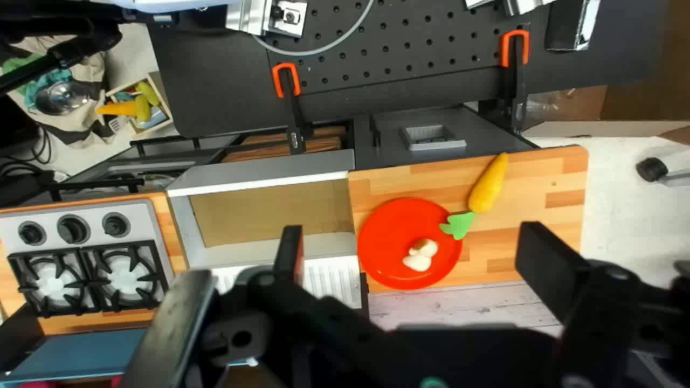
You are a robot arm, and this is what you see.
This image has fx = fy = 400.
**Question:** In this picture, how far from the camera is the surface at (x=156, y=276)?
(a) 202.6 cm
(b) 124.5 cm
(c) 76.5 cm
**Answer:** c

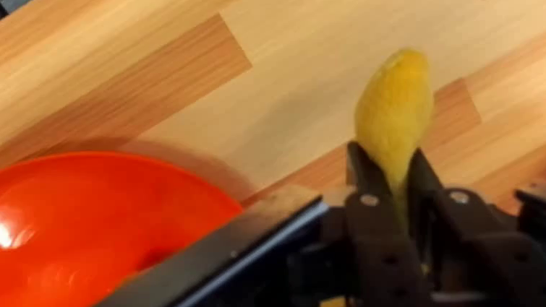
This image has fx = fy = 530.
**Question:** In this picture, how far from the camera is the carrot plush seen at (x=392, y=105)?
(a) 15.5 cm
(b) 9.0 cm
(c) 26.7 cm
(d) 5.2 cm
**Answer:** a

